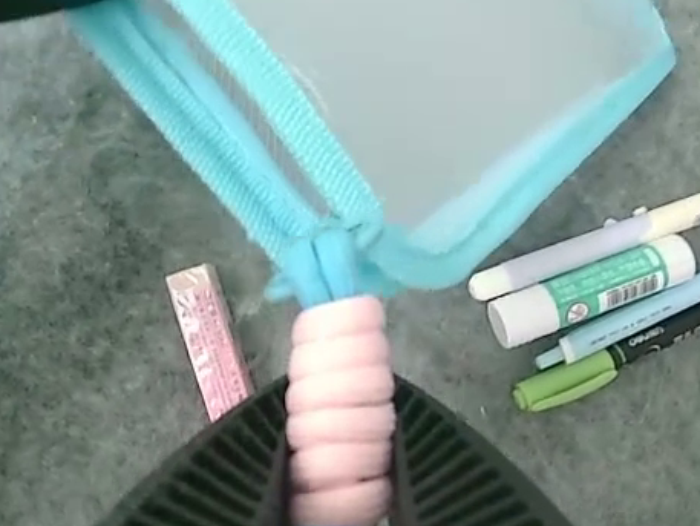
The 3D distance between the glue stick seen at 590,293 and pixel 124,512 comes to 209 millimeters.
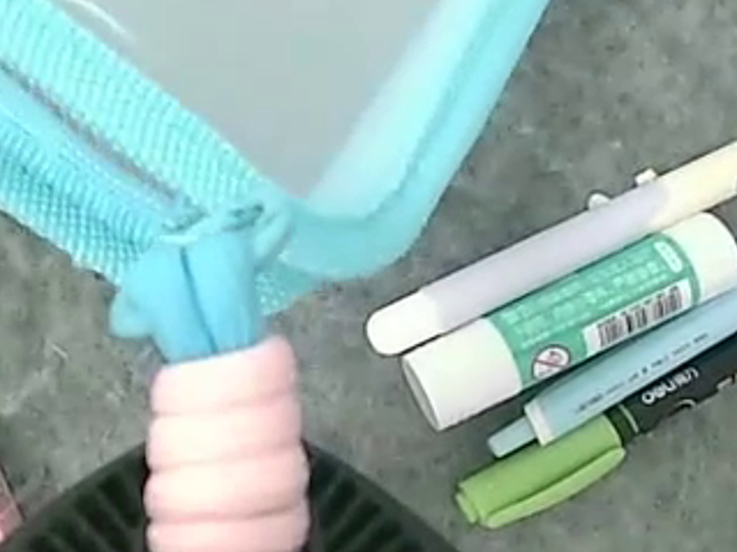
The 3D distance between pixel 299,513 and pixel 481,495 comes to 137 millimeters.
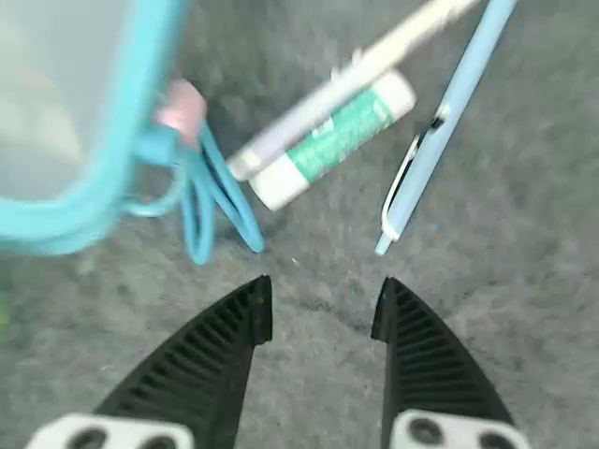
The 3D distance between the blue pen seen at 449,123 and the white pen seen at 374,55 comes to 47 millimeters.
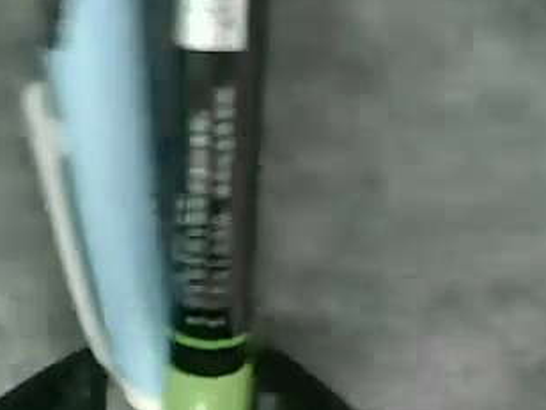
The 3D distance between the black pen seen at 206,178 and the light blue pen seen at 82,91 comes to 20 millimeters.
